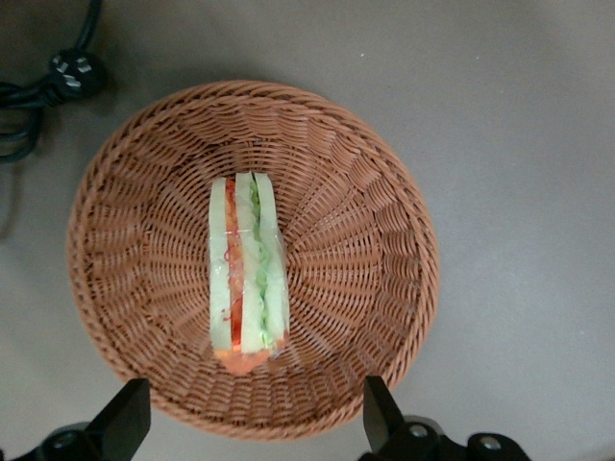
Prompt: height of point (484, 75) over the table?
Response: It's 0.0 in up.

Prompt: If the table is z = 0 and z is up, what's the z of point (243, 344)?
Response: It's 4.0 in up.

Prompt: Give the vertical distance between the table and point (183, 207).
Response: Its height is 0.7 in.

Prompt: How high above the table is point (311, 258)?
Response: Its height is 0.7 in.

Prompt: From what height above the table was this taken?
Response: It's 12.8 in up.

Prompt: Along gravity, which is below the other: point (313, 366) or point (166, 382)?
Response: It's point (313, 366).

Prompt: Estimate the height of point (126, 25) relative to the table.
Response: Its height is 0.0 in.

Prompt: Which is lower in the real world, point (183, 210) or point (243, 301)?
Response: It's point (183, 210).

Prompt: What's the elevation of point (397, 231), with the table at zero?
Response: Its height is 1.3 in.

